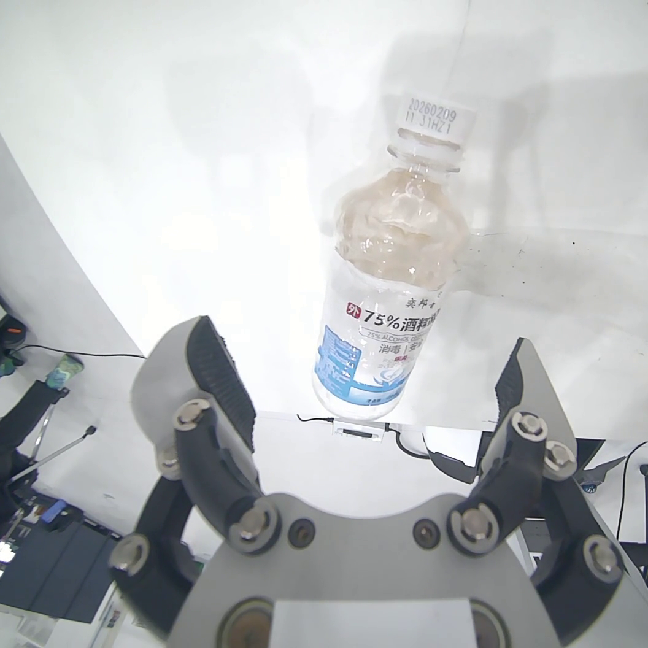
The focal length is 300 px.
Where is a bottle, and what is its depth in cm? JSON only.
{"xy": [401, 232], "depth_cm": 12.5}
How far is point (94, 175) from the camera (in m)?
0.172
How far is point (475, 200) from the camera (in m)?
0.156
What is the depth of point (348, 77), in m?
0.128
